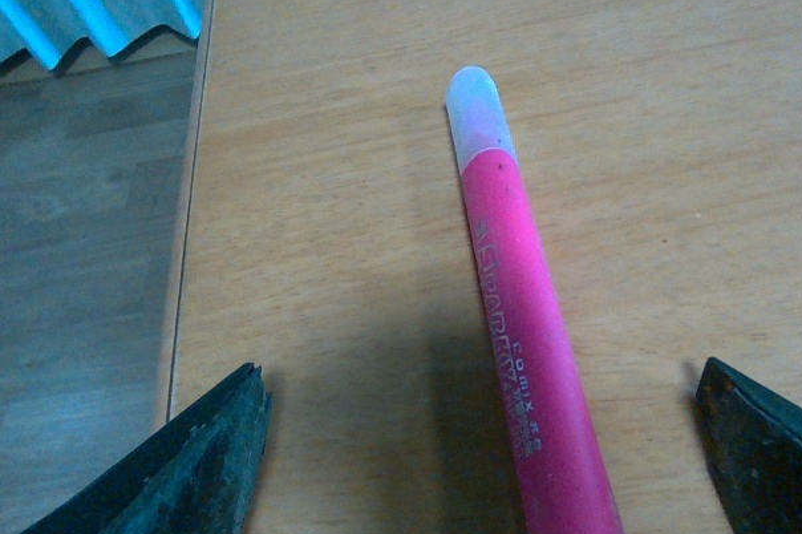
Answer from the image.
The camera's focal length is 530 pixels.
**Point to the marker.**
[530, 339]

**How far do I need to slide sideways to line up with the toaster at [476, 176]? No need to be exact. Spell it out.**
Not visible.

